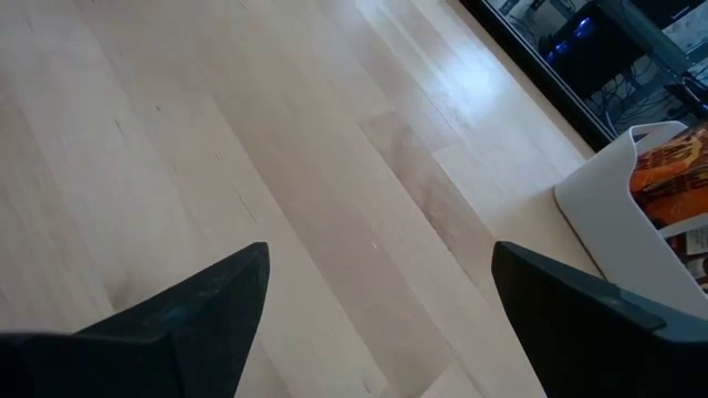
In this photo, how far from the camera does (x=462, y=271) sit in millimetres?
250

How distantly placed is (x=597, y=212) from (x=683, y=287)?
0.079 meters

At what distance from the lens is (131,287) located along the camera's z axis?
6.52 inches

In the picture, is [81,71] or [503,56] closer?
[81,71]

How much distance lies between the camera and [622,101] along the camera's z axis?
8.256ft

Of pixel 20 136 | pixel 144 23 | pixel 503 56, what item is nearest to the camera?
pixel 20 136

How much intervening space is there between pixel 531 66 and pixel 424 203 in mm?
295

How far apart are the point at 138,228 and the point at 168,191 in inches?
1.00

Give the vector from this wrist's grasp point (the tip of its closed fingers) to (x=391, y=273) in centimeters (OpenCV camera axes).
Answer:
(1.5, 2.8, 11.6)

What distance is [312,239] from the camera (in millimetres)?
216

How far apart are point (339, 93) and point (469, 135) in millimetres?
130

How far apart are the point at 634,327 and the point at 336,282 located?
0.159 metres

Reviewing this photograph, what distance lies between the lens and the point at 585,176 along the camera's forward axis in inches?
12.34

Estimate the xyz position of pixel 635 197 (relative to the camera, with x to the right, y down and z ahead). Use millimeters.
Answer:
(249, -2, 309)

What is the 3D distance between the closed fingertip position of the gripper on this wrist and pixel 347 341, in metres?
0.104

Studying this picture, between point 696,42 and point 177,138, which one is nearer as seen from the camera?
point 177,138

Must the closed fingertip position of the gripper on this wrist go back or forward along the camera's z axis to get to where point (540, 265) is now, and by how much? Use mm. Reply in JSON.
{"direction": "back", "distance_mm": 19}

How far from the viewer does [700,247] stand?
29.2 centimetres

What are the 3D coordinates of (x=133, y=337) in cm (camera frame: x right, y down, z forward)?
(-3.2, 2.1, 5.3)

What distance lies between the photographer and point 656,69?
2.328 meters

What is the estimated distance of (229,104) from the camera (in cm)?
24.0

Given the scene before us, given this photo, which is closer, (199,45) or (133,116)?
(133,116)

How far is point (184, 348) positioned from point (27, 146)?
18.3 cm

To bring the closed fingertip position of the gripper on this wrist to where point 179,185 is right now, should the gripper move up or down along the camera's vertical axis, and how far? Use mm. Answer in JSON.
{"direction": "up", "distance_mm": 27}

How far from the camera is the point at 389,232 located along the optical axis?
241mm

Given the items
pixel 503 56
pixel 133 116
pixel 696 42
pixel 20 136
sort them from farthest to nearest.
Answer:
pixel 696 42 → pixel 503 56 → pixel 133 116 → pixel 20 136

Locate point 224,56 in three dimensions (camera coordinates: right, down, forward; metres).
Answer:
(-0.091, -0.104, 0.259)
